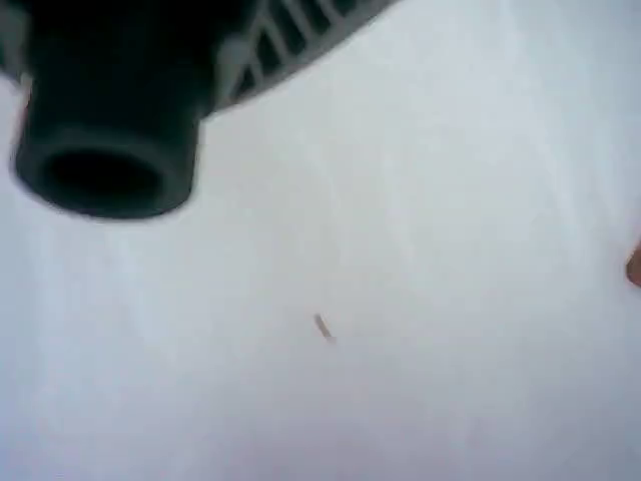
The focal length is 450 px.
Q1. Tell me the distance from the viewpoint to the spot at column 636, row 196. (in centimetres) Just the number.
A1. 20.7

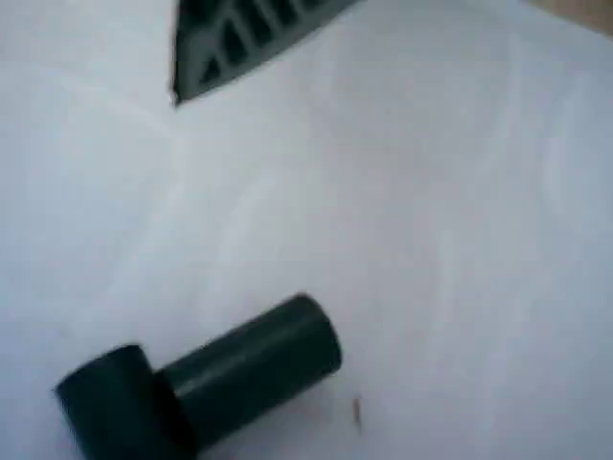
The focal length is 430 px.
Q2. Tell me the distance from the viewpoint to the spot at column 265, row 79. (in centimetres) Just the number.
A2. 20.1

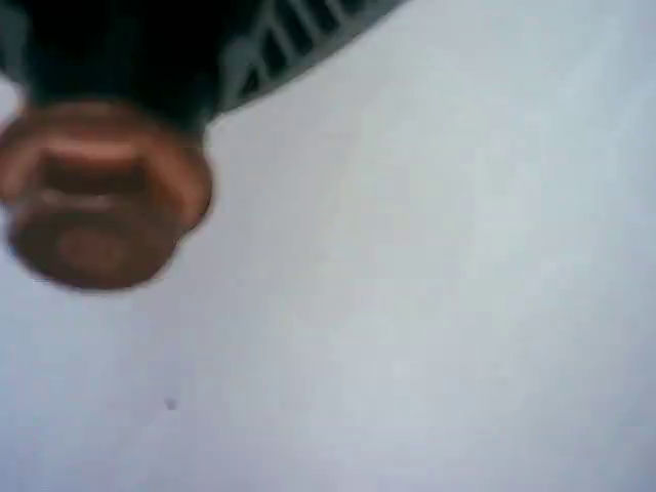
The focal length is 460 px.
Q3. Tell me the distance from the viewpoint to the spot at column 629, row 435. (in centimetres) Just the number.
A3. 21.0

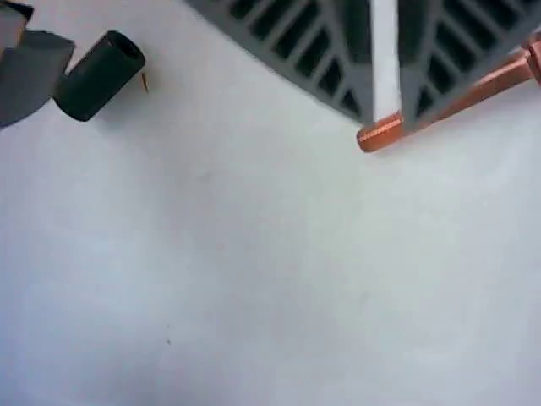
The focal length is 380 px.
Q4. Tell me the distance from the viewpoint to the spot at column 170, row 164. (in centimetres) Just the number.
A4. 28.6

